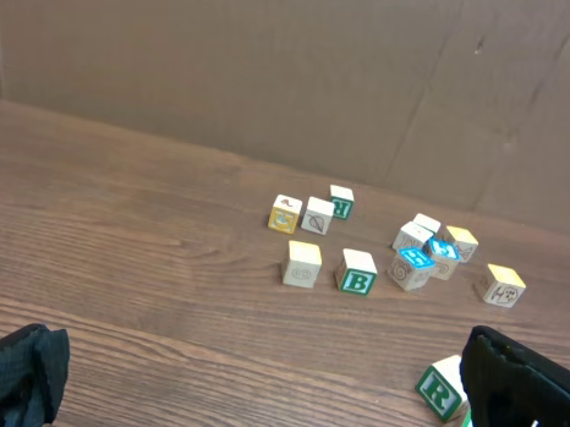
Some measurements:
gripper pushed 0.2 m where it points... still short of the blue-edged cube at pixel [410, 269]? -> Yes
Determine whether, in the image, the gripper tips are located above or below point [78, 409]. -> Above
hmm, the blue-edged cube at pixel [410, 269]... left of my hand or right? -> Right
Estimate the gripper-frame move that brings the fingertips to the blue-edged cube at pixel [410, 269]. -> Right 0.164 m, down 0.163 m, forward 0.268 m
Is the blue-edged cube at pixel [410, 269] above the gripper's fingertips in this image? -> Yes
